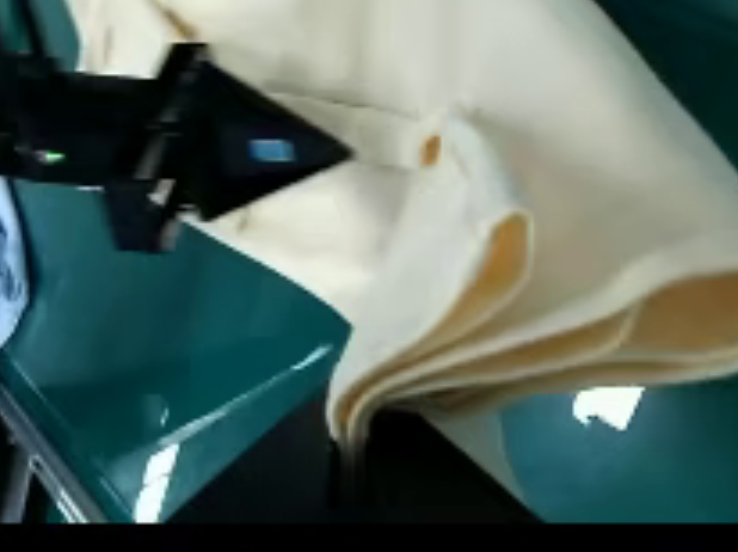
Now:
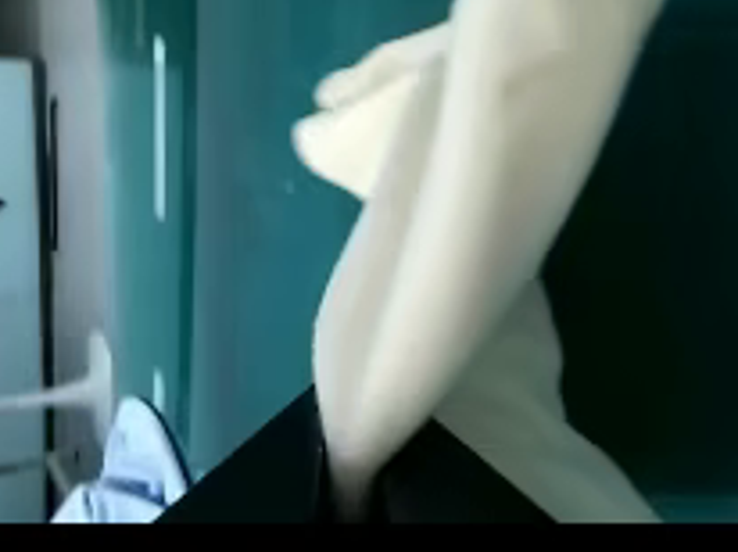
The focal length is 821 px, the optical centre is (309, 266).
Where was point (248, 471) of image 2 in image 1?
on the gripper
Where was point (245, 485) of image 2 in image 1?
on the gripper
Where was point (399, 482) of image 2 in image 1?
on the gripper
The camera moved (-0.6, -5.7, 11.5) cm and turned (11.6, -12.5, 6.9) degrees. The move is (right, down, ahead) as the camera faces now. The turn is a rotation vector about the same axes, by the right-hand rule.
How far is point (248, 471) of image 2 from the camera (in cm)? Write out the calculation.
Same point in image 1: it moves with the camera, so can't triangulate
Depth: about 12.3 cm
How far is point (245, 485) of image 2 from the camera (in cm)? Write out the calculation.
Same point in image 1: it moves with the camera, so can't triangulate
Depth: about 11.9 cm
